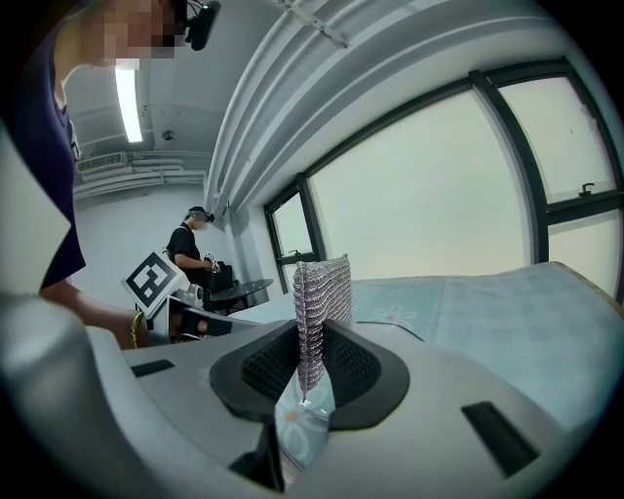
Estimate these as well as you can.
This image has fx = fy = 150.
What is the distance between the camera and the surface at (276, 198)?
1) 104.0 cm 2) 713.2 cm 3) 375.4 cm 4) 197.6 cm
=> 4
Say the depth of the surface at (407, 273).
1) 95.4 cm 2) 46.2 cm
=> 1
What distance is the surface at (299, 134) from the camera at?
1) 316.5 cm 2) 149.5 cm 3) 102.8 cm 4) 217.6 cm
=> 3
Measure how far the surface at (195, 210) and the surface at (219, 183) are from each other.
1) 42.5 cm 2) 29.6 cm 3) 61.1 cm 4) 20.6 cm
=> 3
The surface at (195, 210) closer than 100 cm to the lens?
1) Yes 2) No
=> 2
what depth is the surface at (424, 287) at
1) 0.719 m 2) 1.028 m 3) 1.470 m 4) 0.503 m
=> 4
